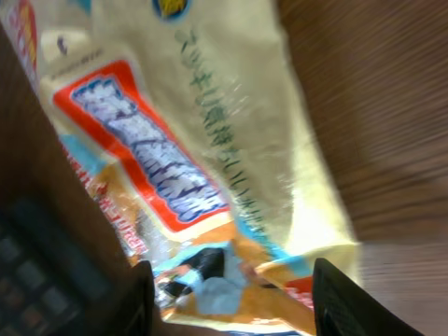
Along the gripper's axis, how far is the packet near (161, 75) ahead of the jaws?
Answer:
The along-axis distance from the fingertips to the packet near (161, 75) works out to 5.5cm.
With depth held fixed, what translation aligns the gripper with the packet near (161, 75)?
Answer:
To face the packet near (161, 75) head-on, the hand should translate 2.9cm left and 5.2cm up.
